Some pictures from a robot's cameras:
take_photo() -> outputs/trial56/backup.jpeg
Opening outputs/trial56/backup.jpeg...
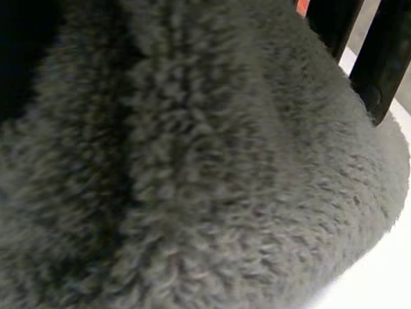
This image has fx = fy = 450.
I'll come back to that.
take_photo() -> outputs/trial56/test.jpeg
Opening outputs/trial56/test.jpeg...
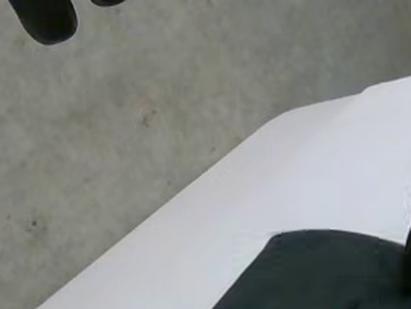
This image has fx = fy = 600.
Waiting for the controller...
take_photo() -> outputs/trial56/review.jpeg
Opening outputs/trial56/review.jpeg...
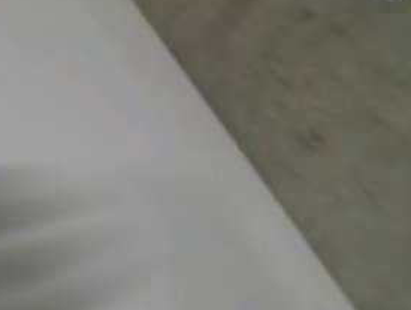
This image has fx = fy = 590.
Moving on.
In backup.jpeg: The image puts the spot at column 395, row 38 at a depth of 11.4 centimeters.
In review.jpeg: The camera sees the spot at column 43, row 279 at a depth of 26.2 centimeters.
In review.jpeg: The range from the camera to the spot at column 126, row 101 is 48.0 centimeters.
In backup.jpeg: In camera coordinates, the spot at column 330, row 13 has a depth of 12.9 centimeters.
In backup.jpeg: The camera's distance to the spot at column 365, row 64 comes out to 12.0 centimeters.
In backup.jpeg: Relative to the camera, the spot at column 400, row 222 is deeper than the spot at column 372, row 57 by 16.3 centimeters.
